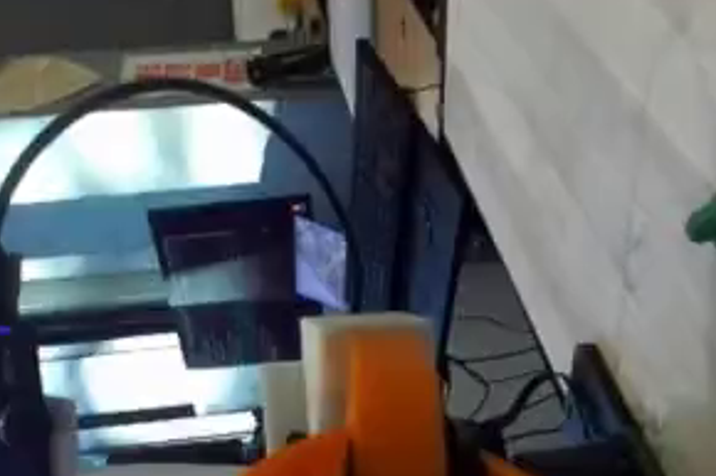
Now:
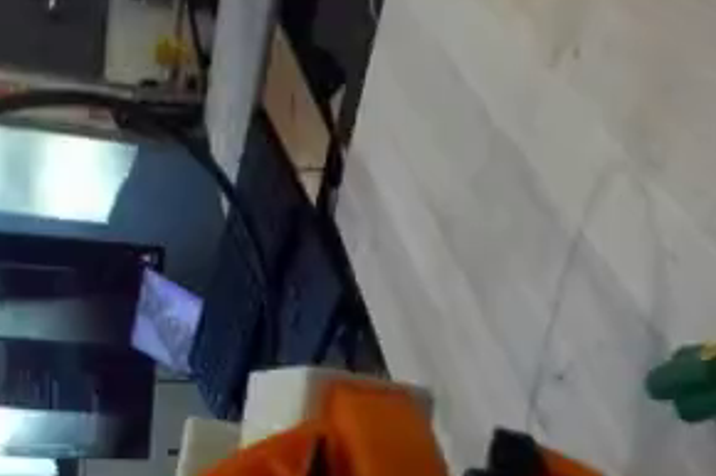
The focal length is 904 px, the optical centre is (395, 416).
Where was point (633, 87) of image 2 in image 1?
out of view
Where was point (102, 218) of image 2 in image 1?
[253, 177]
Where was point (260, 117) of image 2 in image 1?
[364, 49]
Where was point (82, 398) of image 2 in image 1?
[262, 351]
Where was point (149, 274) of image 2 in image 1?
[300, 223]
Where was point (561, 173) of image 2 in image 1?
[614, 47]
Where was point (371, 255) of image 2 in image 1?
[478, 162]
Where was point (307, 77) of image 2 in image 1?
out of view
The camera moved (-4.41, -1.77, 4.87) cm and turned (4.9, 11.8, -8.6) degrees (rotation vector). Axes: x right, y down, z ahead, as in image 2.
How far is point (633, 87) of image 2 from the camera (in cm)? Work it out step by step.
In image 1: out of view, so can't triangulate
Depth ≈ 39.1 cm
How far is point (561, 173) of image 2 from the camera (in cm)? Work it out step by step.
In image 1: (614, 47)
Lens distortion: small
Without the rotation = (614, 47) rotated by (-4.9, -11.8, 8.6) degrees = (464, 165)
Disparity in x = 464 − 561 = -97 px
Pixels from centre = 464 − 395 = 69 px
Depth = (focal length × move right − pixels from centre × move ahead) / disparity = (904 × (-4.41) − 69 × 4.87) / (-97) = (-3986.64 − 336.03) / (-97) = -4322.67 / (-97) = 44.6 cm
